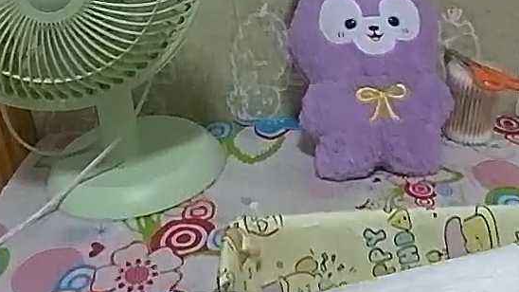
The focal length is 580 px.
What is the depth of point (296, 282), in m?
0.316
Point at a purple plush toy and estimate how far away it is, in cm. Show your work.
Location: (363, 35)
Edge pixels: (305, 76), (437, 54)
Size in pixels = √((437 − 305)² + (76 − 54)²) = 134 px
True size ≈ 12.2 cm
Depth = focal length × true size ÷ size in pixels = 580 × 12.2 ÷ 134 = 52.8 cm
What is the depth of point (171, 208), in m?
0.493
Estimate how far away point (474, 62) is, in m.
0.569
